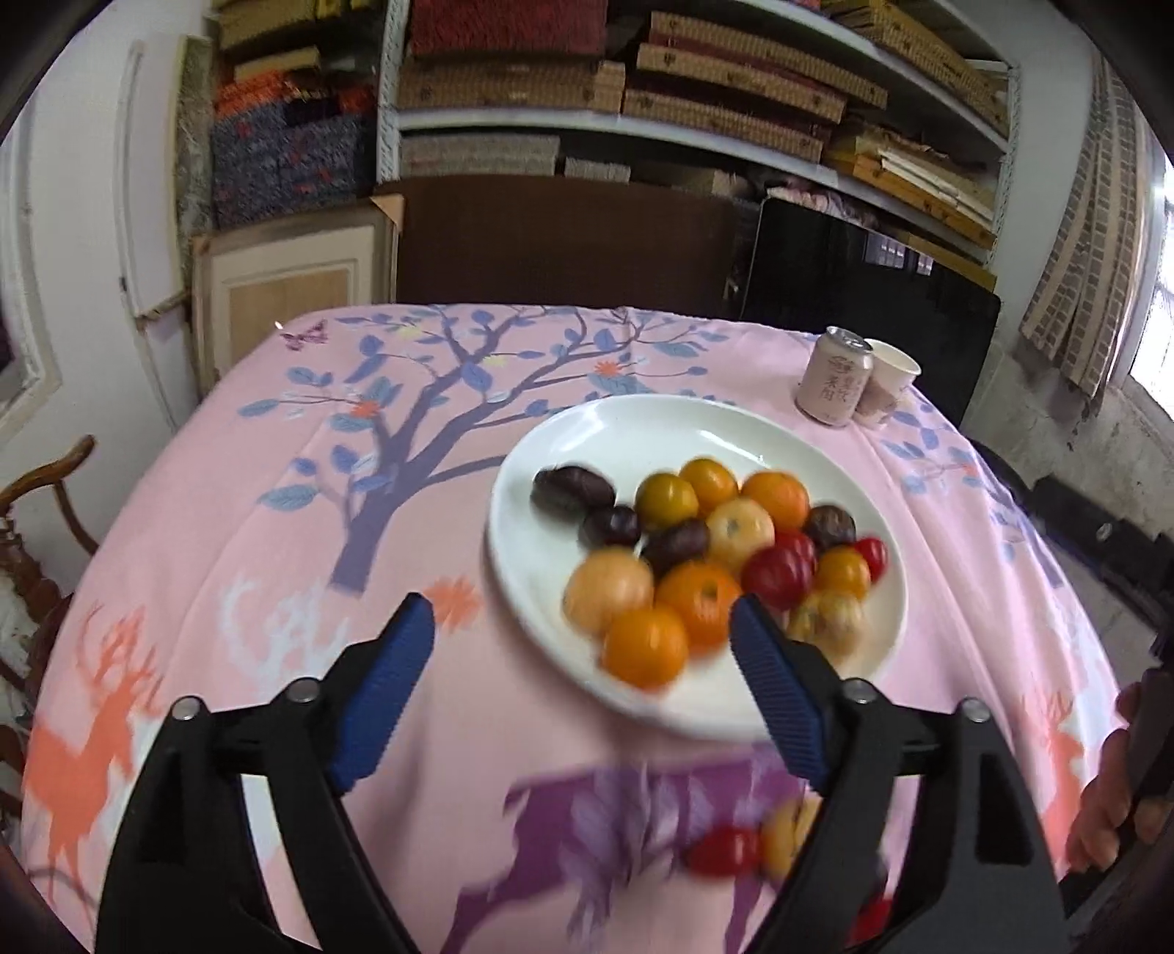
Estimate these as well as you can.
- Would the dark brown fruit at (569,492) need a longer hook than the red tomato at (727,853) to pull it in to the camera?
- yes
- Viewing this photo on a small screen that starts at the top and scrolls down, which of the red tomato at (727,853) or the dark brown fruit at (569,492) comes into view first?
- the dark brown fruit
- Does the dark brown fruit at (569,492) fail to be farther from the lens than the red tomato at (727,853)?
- no
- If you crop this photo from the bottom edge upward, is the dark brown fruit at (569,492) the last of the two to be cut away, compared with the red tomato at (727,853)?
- yes
